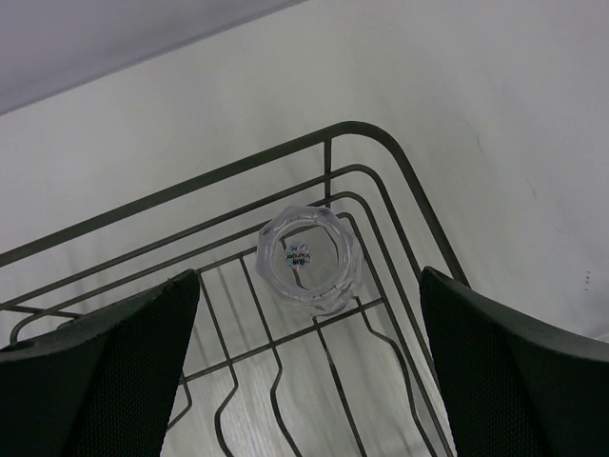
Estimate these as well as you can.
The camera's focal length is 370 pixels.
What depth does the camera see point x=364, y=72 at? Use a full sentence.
From the lens, point x=364, y=72 is about 0.287 m away.
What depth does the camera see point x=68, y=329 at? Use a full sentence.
From the lens, point x=68, y=329 is about 0.088 m away.
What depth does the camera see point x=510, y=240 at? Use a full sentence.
From the lens, point x=510, y=240 is about 0.258 m away.
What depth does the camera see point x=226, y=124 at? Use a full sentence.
From the lens, point x=226, y=124 is about 0.285 m away.
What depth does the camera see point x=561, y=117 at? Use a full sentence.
From the lens, point x=561, y=117 is about 0.271 m away.
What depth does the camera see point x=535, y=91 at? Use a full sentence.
From the lens, point x=535, y=91 is about 0.276 m away.
